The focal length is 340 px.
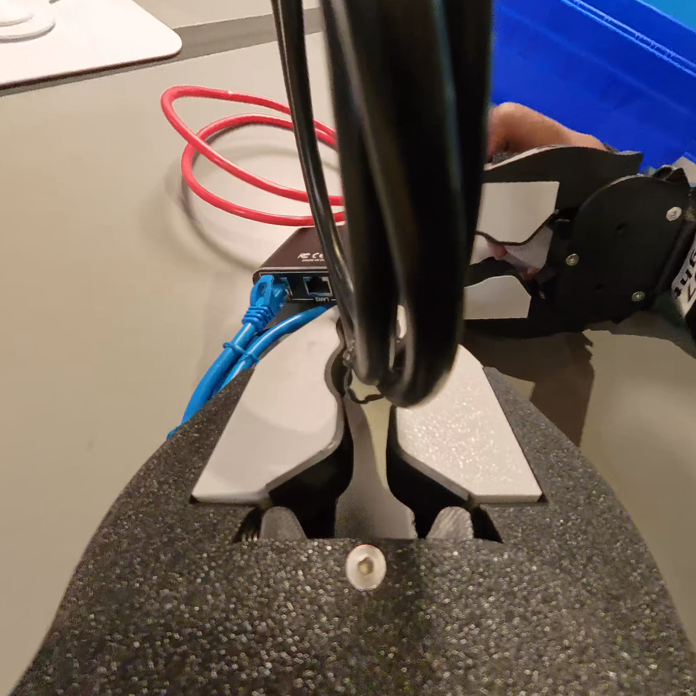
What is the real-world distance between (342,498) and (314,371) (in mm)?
92

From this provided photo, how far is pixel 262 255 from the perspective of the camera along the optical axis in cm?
21.6

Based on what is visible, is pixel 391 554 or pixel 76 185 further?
pixel 76 185

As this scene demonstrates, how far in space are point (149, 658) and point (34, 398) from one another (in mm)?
157

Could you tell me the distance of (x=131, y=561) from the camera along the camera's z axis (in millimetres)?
57

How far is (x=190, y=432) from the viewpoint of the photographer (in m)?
0.078

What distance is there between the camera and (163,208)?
0.711 feet

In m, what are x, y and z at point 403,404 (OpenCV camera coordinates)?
(0.012, 0.012, 0.069)

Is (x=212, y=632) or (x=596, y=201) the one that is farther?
(x=596, y=201)

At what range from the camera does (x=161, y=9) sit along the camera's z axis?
325 millimetres

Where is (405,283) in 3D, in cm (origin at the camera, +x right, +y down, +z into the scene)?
(0.9, -1.0, 4.8)

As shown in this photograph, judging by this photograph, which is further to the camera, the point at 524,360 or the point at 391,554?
the point at 524,360

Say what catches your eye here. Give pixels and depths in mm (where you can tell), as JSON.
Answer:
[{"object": "blue bin", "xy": [597, 48], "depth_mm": 302}, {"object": "black switch", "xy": [299, 268], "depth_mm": 163}, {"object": "grey worktop", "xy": [75, 283], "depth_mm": 183}, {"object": "red cord", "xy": [236, 166]}, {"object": "blue cord", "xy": [244, 340]}]

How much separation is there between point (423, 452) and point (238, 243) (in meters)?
0.190

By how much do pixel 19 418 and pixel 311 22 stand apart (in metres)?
0.480

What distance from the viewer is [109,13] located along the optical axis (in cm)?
29.7

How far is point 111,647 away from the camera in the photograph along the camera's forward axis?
0.045 metres

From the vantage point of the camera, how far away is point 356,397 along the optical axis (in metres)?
0.184
